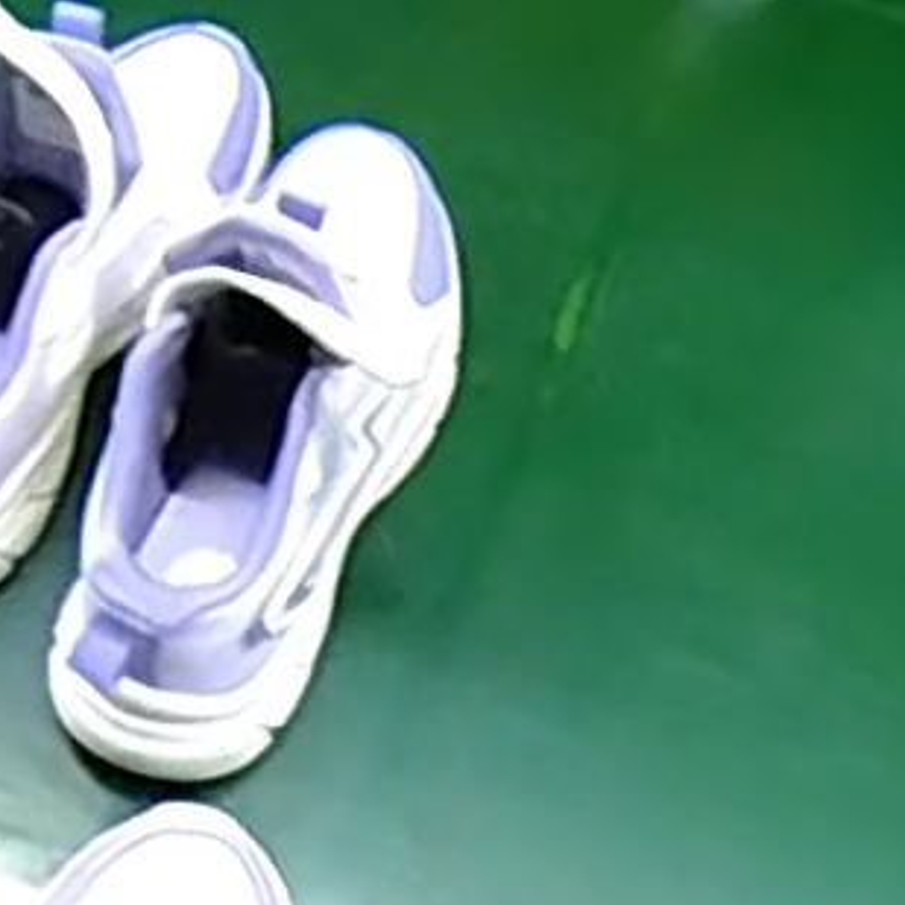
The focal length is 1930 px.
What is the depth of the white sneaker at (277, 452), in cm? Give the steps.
Edges: (405, 140), (98, 759)
Real size across the view ≈ 23.5 cm
Size in pixels = √((405 - 98)² + (759 - 140)²) = 691 px
Depth = focal length · real size / size in pixels = 1930 · 23.5 / 691 = 65.6 cm
